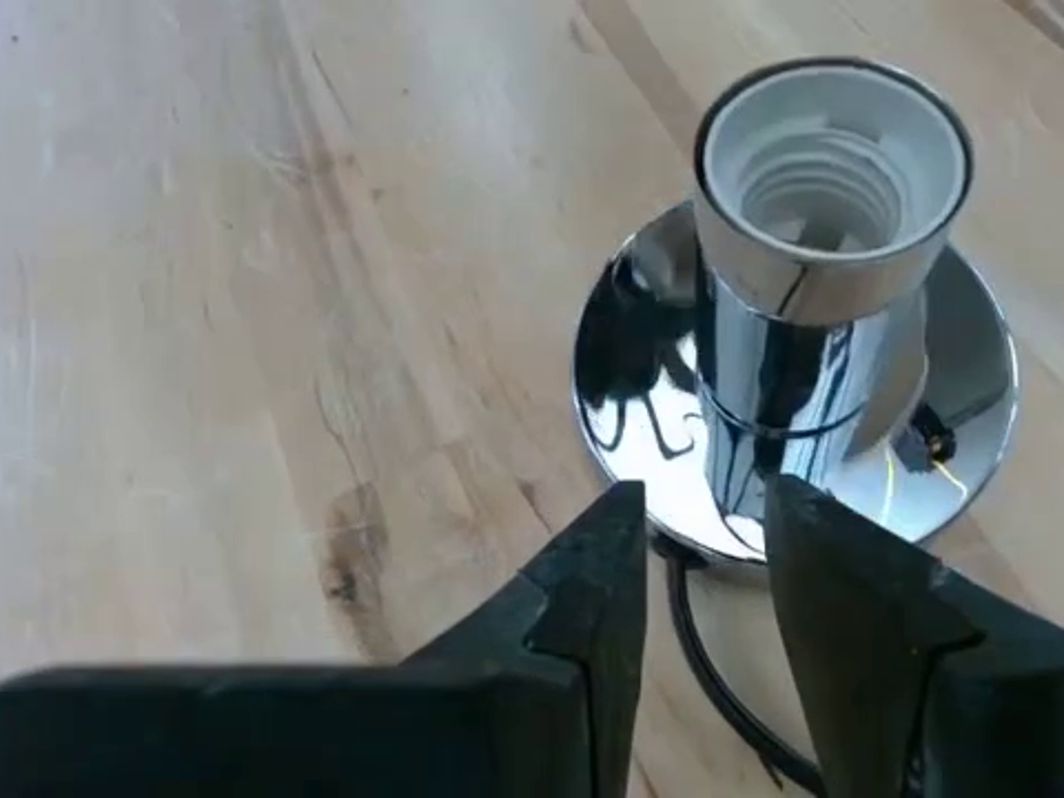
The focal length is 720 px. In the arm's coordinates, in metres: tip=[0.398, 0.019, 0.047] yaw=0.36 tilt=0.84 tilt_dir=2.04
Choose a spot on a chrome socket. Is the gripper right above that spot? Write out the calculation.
Chrome socket: at (830, 178)
Where the gripper would land: (716, 596)
Offset right in the image ~ 0.023 m
Offset up in the image ~ 0.050 m
Image right, in the arm's axes = (cos(yaw), sin(yaw)) = (cos(0.36), sin(0.36)) = (0.936, 0.352)
Image up, in the arm's axes = (-sin(yaw), cos(yaw)) = (-0.352, 0.936)
Move = offset right * image right + offset up * image up = 0.023 * (0.936, 0.352) + 0.050 * (-0.352, 0.936) = (0.004, 0.055) m
New position = tip + move = (0.398, 0.019) + (0.004, 0.055) = (0.402, 0.074) m
Distance to move = sqrt(0.004**2 + 0.055**2) = 0.055 m
Lined up (within 0.02 m)? 0.055 >= 0.02, so no
